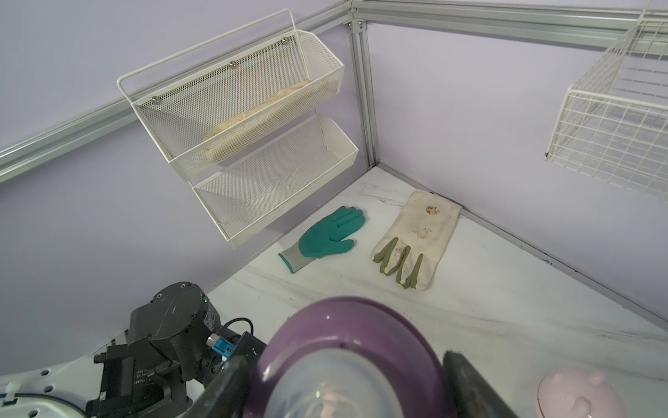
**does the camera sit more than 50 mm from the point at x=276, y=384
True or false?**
true

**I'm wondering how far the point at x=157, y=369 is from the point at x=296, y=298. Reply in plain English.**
Going straight from the point at x=296, y=298 to the point at x=157, y=369 covers 358 mm.

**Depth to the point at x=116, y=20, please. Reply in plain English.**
The distance from the camera to the point at x=116, y=20 is 414 mm.

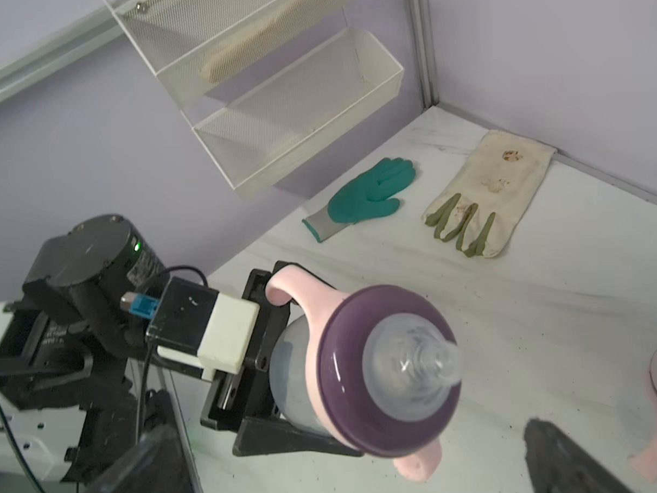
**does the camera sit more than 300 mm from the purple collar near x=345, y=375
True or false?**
false

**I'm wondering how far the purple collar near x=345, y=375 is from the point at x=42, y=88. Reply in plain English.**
Going straight from the point at x=42, y=88 to the purple collar near x=345, y=375 covers 568 mm.

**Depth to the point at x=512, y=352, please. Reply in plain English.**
The distance from the camera to the point at x=512, y=352 is 449 mm.

